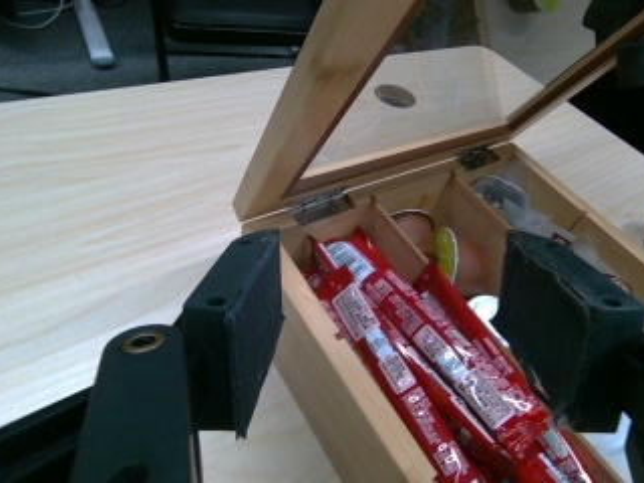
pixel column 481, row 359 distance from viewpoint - 19.5 centimeters
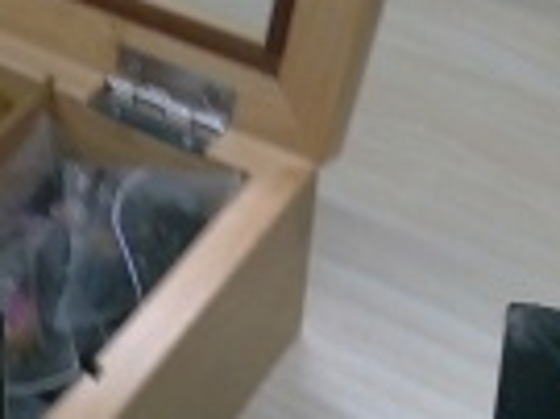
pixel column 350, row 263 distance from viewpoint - 30.9 centimeters
